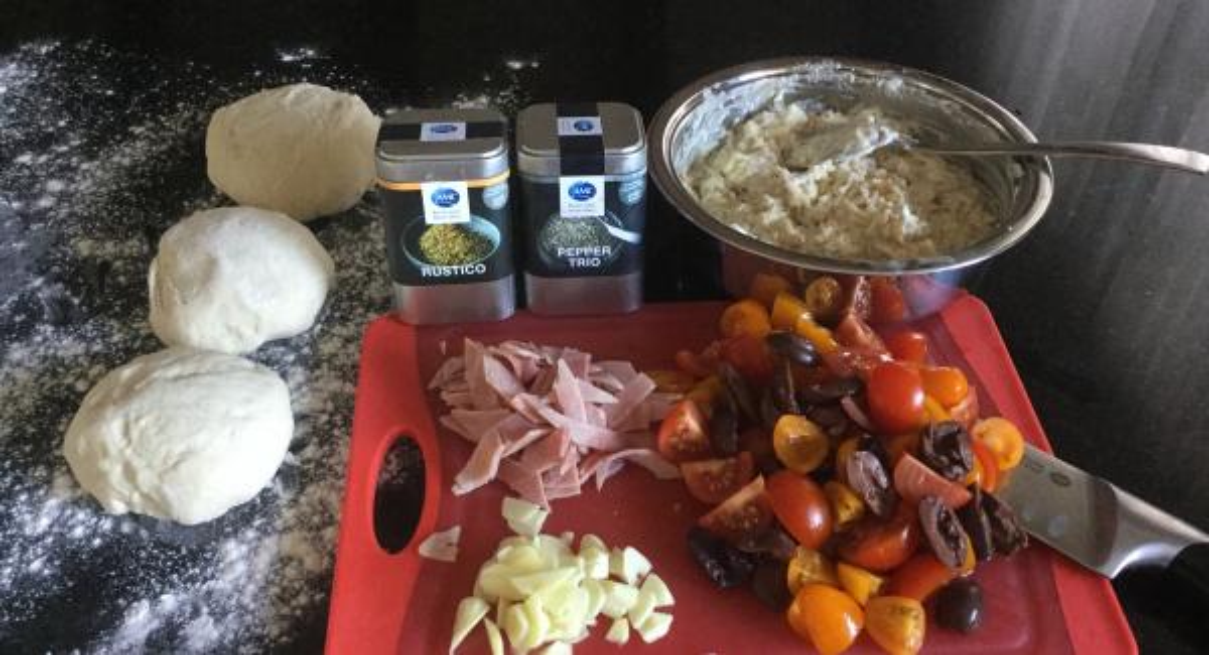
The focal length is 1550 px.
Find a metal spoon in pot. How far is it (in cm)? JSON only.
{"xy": [889, 138], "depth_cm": 74.2}
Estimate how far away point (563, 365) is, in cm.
66.5
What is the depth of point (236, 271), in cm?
70.0
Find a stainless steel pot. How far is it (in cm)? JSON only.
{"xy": [851, 89], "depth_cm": 78.3}
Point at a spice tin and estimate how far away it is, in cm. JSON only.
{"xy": [448, 214], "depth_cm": 67.3}
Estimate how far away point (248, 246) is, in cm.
70.8
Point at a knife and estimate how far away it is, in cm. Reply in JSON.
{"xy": [1103, 522], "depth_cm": 61.7}
